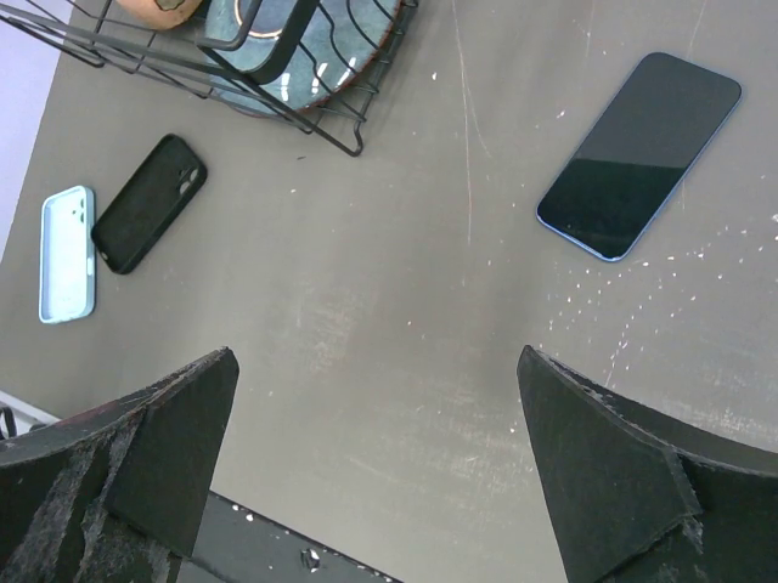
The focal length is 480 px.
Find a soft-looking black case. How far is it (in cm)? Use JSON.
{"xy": [148, 202], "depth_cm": 50.4}
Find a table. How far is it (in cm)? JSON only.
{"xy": [364, 243], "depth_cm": 40.7}
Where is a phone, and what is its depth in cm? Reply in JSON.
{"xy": [641, 154], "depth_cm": 33.0}
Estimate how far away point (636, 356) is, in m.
0.320
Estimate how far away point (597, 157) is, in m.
0.340
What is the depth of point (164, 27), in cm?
48.5
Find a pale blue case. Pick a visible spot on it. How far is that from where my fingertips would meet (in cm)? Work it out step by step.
Where the fingertips would meet: at (376, 360), depth ≈ 14.9 cm
Pale blue case: at (66, 253), depth ≈ 53.8 cm
Forward = object depth - fingertip depth = 53.8 - 14.9 = 38.9 cm
Right of the fingertips ≈ -36.4 cm
Down from the fingertips ≈ -6.8 cm
Distance = sqrt(forward^2 + right^2 + down^2) = sqrt(38.9^2 + (-36.4)^2 + (-6.8)^2) = 53.7 cm
